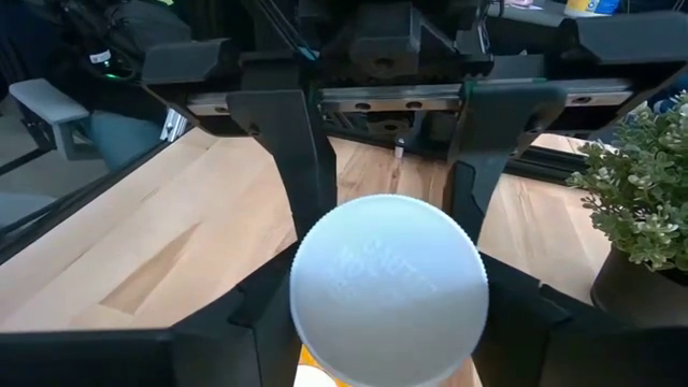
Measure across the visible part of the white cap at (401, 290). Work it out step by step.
Physical size ≈ 4.4 cm
Opposite edges: (290, 290), (487, 290)
Size in the image = 487 − 290 = 197 px
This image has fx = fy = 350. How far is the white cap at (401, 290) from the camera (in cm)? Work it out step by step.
Distance = focal length × physical size / size in the image = 350 × 4.4 / 197 = 7.8 cm
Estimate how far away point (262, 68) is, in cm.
12.8
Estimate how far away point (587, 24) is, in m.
0.106
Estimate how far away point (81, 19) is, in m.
0.559
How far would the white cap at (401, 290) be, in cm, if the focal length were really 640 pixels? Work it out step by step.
Distance = focal length × physical size / size in the image = 640 × 4.4 / 197 = 14.3 cm
